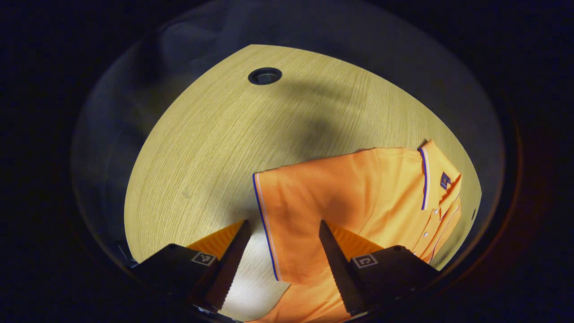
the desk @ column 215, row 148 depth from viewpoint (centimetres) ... 16.8
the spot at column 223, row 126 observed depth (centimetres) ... 17.8
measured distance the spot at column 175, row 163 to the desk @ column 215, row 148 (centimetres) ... 7.3
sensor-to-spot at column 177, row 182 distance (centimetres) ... 15.5
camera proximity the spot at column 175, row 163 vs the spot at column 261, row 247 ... spot at column 261, row 247
